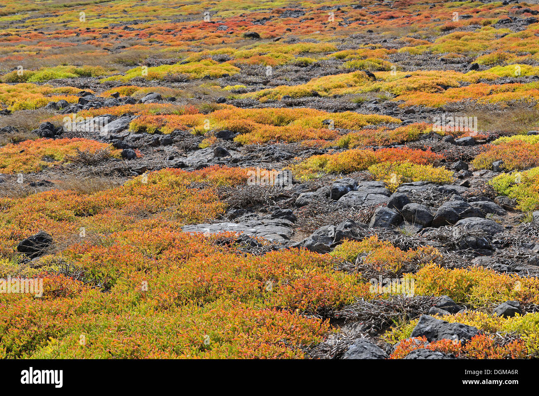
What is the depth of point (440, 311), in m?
5.473
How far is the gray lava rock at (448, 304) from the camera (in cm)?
564.5
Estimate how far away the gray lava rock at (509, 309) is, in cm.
524.2
